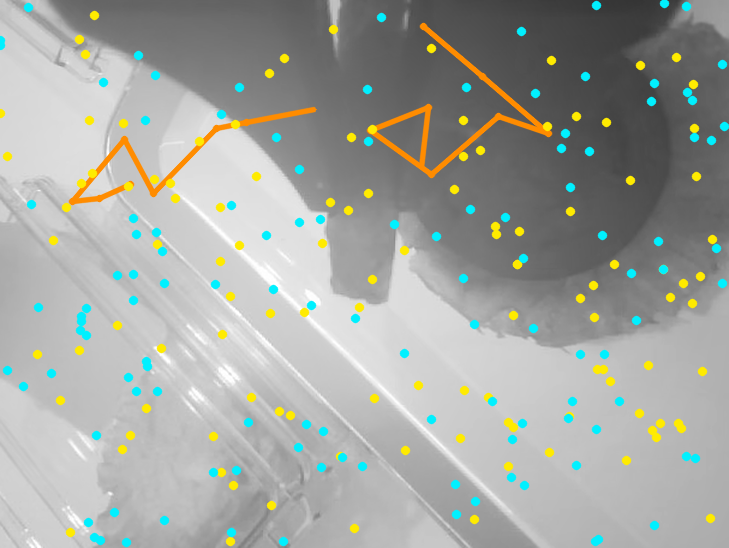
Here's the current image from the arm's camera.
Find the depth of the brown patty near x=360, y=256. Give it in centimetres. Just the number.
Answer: 13.0
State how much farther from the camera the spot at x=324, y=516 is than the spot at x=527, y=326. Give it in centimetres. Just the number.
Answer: 7.3
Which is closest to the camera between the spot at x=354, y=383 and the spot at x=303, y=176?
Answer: spot at x=303, y=176
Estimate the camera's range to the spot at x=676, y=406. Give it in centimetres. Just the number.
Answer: 20.9
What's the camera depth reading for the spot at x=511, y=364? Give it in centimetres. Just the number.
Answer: 23.3
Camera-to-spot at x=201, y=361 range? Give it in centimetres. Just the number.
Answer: 23.6
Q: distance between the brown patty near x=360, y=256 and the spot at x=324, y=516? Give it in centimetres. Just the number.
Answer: 19.3
